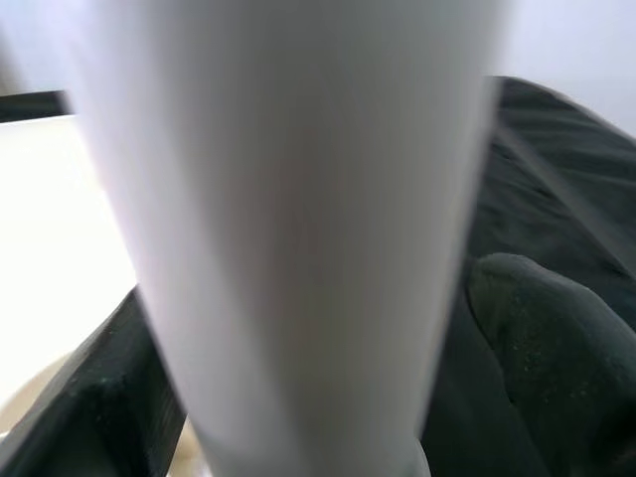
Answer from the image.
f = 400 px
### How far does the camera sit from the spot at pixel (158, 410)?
Approx. 62 millimetres.

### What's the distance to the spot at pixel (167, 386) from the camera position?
Approx. 64 millimetres.

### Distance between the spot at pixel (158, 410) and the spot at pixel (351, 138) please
Approx. 50 millimetres.

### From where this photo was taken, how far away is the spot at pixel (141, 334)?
Approx. 62 millimetres.

